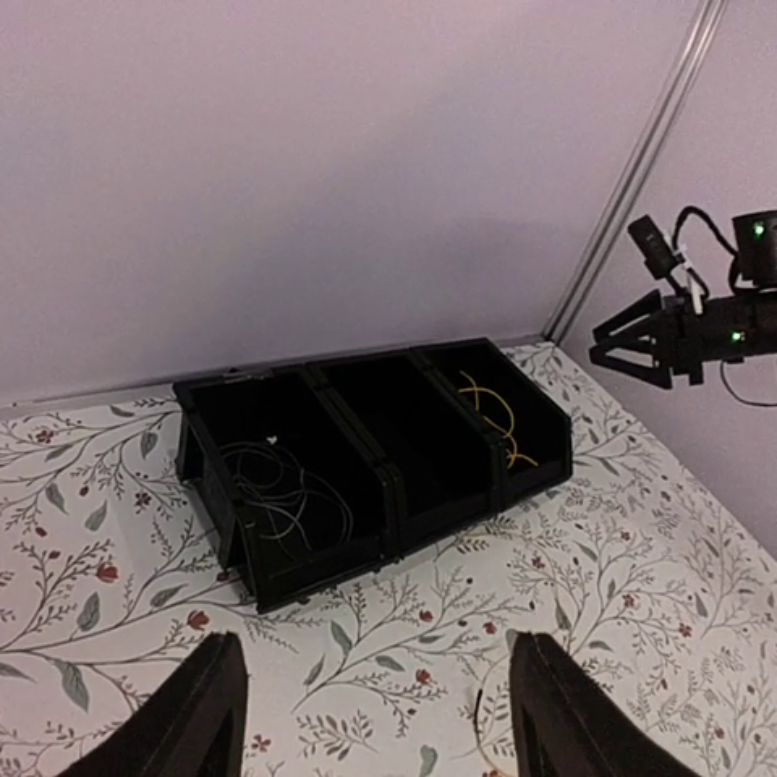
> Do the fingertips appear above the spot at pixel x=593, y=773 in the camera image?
yes
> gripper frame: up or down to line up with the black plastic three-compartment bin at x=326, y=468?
down
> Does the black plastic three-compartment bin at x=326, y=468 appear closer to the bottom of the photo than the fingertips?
no
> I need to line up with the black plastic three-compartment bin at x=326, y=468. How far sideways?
45 millimetres to the left
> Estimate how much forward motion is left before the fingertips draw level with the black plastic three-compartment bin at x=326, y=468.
326 millimetres
